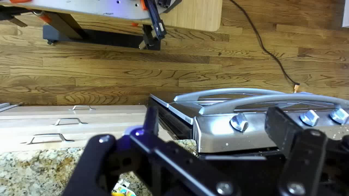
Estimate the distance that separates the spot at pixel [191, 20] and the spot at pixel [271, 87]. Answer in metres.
1.44 m
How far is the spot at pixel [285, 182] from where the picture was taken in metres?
0.07 m
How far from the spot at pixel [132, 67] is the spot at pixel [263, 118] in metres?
1.02 m
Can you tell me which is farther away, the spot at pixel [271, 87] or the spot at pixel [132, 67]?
the spot at pixel [271, 87]
